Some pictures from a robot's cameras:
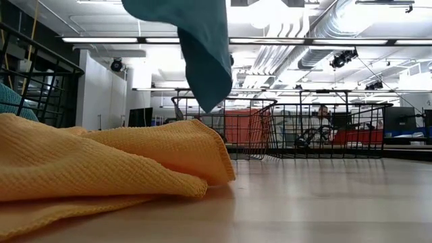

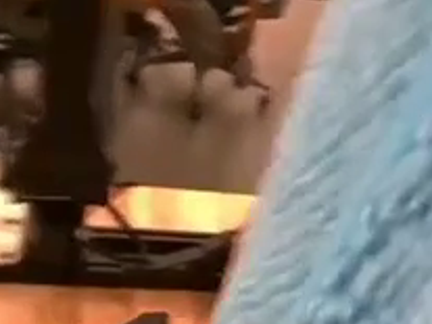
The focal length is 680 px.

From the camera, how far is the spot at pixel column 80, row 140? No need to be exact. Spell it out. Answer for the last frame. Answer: Twenty-two inches
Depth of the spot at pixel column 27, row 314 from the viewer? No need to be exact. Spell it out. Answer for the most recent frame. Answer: Twenty-four inches
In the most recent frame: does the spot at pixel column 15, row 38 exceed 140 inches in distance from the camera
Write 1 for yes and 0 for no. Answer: 0
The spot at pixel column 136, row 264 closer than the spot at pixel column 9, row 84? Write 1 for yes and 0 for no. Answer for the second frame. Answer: 1
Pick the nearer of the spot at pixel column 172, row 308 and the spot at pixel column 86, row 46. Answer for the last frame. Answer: The spot at pixel column 86, row 46
